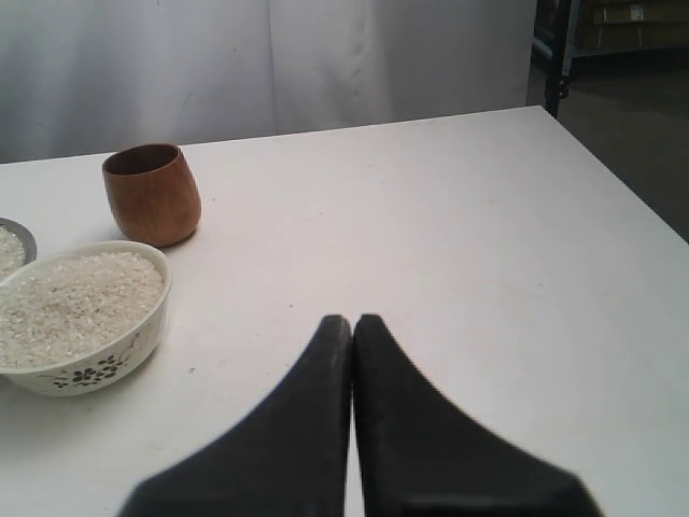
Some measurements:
To fit around the wooden cup, the fingers should spread 0.07 metres.
Of the white bowl and the wooden cup, the one in front from the camera's view is the white bowl.
In the real scene, the wooden cup at (152,195) and the white bowl at (129,343) are separated by 0.16 metres, point to point.
